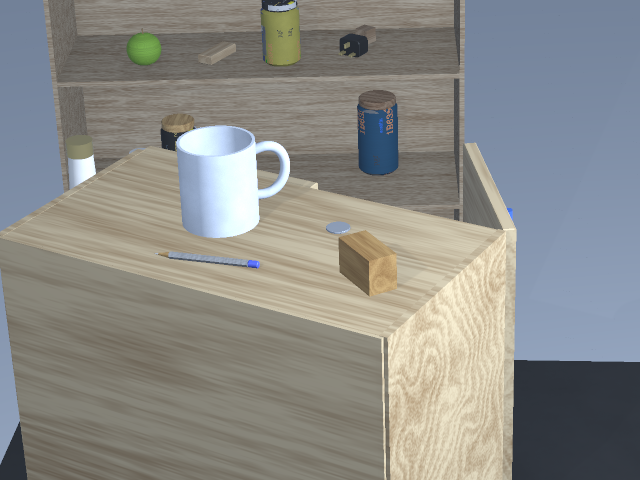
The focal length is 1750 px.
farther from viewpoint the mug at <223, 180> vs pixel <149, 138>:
Pixel <149, 138>
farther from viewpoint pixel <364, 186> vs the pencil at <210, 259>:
Pixel <364, 186>
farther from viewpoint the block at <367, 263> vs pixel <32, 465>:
Pixel <32, 465>
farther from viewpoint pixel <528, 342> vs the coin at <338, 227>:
Pixel <528, 342>
